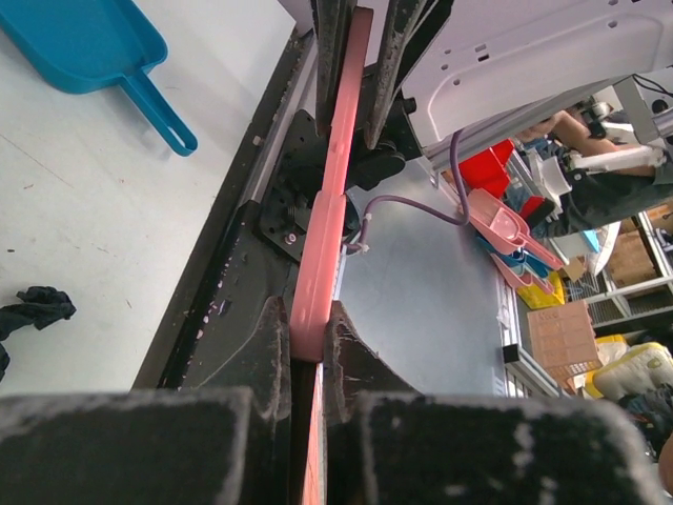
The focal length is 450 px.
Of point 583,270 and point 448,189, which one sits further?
point 583,270

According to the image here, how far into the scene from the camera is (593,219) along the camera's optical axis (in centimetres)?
131.0

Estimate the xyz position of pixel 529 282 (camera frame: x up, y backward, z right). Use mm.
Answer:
(-57, -876, 367)

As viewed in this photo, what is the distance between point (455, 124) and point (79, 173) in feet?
0.950

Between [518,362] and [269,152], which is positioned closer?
[269,152]

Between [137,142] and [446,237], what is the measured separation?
512mm

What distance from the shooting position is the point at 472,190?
2.847ft

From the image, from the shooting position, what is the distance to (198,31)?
1.484 feet

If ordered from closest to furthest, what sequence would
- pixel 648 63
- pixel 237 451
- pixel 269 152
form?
pixel 237 451 < pixel 648 63 < pixel 269 152

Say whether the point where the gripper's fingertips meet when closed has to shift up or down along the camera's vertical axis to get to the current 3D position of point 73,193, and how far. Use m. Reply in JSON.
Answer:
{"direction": "up", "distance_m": 0.058}

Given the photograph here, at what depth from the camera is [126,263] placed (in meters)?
0.305

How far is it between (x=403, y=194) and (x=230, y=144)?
310 millimetres

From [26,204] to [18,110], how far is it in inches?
2.65

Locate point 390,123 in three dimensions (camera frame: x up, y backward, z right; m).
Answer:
(0.105, -0.371, 0.044)

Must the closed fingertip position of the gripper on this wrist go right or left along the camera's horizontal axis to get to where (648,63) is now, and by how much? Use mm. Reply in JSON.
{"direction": "right", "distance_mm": 233}

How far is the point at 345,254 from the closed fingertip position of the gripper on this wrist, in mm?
355

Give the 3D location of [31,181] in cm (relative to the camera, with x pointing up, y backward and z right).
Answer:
(4.5, -27.4, -19.2)

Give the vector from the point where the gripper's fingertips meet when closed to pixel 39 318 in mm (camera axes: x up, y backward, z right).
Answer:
(-17, -88, -154)

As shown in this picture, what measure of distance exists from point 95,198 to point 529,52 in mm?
329

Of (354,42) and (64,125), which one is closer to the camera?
(354,42)

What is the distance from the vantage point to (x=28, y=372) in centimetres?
23.8

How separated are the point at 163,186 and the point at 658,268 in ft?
13.688

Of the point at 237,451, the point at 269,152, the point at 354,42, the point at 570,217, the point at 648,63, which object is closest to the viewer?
the point at 237,451

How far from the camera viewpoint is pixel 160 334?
0.308m

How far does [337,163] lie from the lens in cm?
16.0

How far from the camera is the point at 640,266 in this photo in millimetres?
3670

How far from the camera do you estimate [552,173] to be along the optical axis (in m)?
1.168
